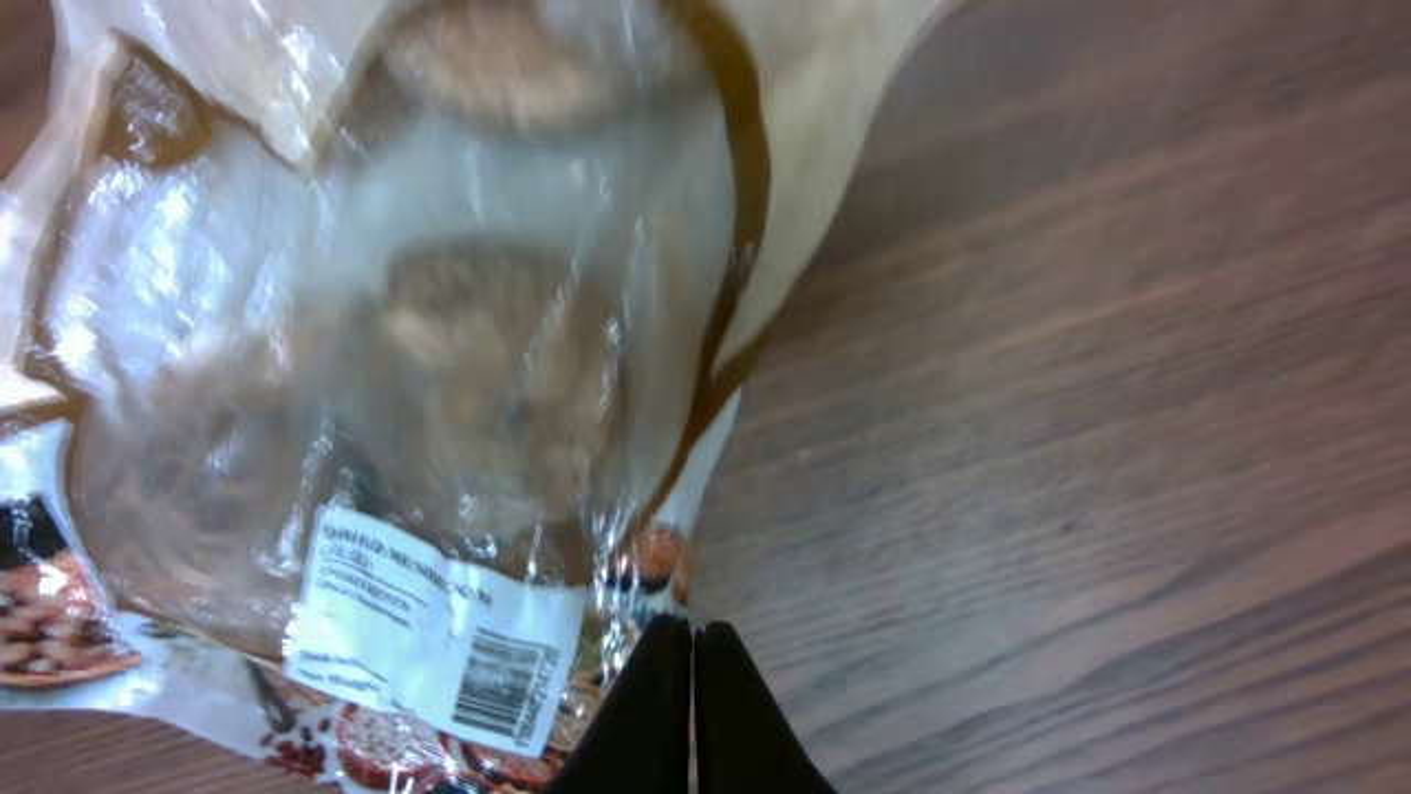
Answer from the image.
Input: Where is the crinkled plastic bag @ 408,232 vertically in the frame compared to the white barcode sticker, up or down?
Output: up
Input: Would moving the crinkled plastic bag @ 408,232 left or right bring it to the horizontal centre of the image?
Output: right
